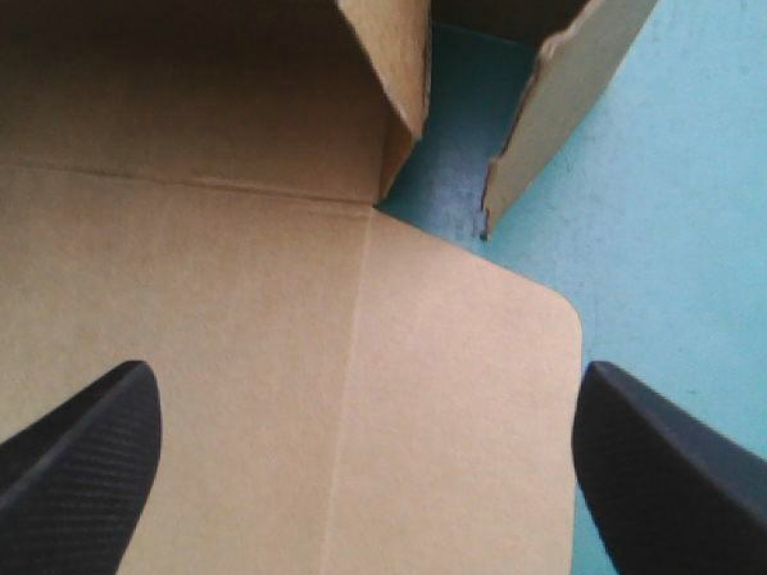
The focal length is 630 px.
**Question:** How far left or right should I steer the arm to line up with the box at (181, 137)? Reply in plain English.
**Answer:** In the left-right direction, the box at (181, 137) is displaced from the claw by 3.5 inches to the left.

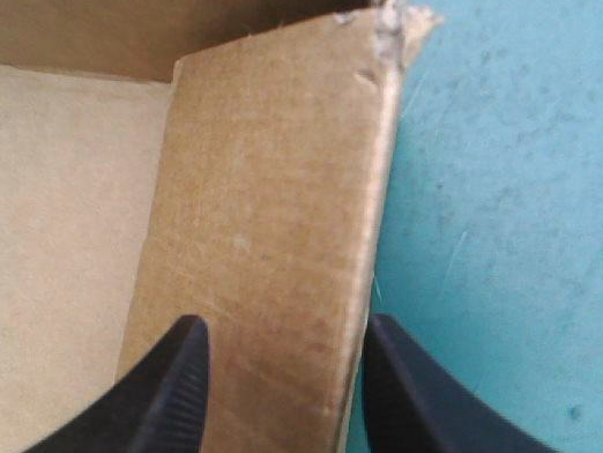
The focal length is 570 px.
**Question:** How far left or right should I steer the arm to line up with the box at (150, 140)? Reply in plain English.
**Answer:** In the left-right direction, the box at (150, 140) is displaced from the claw by 2.1 inches to the left.

